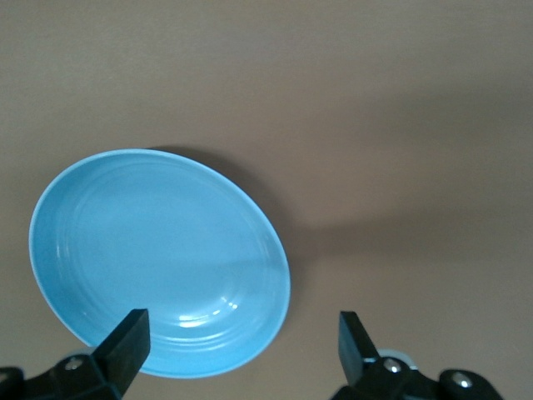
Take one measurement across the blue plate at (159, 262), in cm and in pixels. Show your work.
True size ≈ 20.0 cm
Edge pixels: (37, 203), (283, 321)
Size in pixels = √((283 - 37)² + (321 - 203)²) = 273 px
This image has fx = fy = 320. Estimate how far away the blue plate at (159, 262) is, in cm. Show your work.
Depth = focal length × true size / size in pixels = 320 × 20.0 / 273 = 23.4 cm
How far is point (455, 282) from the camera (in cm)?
24.5
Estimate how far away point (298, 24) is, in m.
0.195
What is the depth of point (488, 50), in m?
0.190
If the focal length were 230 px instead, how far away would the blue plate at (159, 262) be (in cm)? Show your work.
Depth = focal length × true size / size in pixels = 230 × 20.0 / 273 = 16.8 cm
